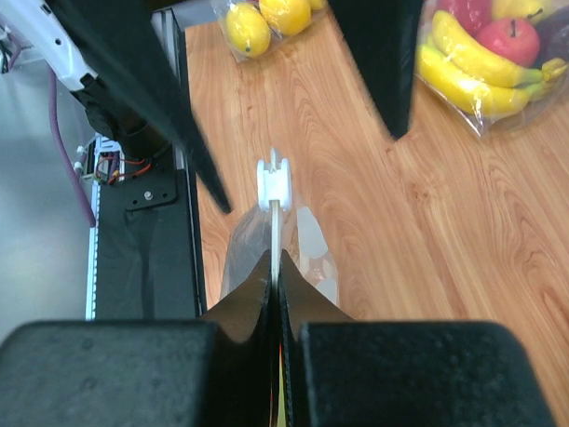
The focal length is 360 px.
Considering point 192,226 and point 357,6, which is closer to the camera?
point 357,6

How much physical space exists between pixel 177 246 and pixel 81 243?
12.9 cm

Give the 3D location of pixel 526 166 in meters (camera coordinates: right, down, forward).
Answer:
(0.297, -0.058, 0.441)

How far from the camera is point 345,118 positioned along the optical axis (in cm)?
50.2

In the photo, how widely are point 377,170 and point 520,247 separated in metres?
0.180

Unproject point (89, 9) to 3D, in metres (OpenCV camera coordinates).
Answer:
(-0.042, -0.044, 0.075)

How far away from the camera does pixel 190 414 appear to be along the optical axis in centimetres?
3.0

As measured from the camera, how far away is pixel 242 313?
85 mm

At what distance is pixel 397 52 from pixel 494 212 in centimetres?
36.8

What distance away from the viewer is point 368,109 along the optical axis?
0.506 meters

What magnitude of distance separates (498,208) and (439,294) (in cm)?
13.0

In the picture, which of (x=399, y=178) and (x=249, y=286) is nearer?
(x=249, y=286)

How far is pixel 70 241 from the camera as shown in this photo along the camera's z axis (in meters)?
0.454

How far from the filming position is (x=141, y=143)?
0.455 metres

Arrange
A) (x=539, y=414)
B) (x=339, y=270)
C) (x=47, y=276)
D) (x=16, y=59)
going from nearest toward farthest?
(x=539, y=414), (x=339, y=270), (x=47, y=276), (x=16, y=59)

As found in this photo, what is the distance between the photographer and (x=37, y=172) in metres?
0.510

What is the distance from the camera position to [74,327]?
0.113ft

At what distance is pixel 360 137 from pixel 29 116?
51.9 cm

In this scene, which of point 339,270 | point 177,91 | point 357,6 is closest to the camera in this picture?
point 177,91

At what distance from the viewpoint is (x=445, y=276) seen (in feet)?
1.287

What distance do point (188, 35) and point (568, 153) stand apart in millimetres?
590

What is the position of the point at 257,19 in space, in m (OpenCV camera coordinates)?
(-0.040, -0.291, 0.535)

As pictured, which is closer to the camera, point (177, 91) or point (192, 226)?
point (177, 91)
